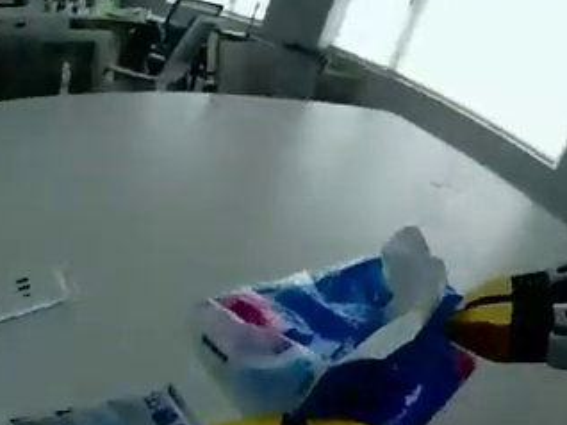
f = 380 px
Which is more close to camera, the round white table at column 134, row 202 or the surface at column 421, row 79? the round white table at column 134, row 202
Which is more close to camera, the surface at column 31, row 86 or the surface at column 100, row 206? the surface at column 100, row 206
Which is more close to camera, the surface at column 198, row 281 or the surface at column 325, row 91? the surface at column 198, row 281
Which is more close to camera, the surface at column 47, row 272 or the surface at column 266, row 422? the surface at column 266, row 422
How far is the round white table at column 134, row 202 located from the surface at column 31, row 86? 64.3 cm
